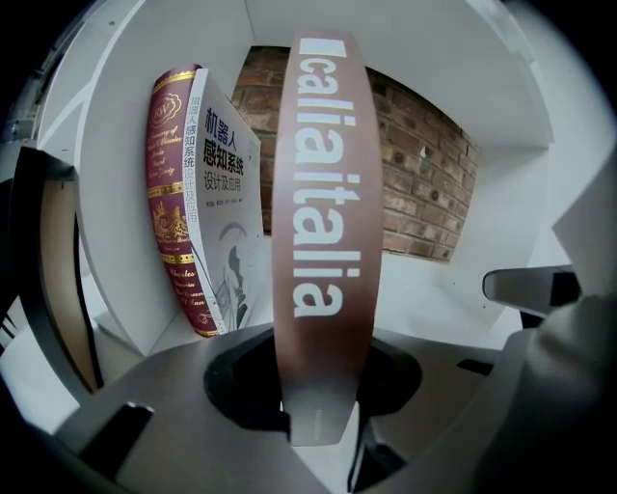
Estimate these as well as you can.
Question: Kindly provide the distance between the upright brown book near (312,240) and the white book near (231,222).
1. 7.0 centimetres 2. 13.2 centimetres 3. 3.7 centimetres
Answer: 2.

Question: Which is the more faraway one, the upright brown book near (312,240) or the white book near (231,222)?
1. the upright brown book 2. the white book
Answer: 2.

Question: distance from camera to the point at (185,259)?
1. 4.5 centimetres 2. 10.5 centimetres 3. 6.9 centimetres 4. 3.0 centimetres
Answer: 2.

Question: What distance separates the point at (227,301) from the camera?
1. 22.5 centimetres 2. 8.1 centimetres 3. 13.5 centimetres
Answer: 3.

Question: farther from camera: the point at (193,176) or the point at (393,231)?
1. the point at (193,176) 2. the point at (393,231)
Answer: 2.

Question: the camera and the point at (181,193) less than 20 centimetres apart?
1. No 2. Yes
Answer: 2.

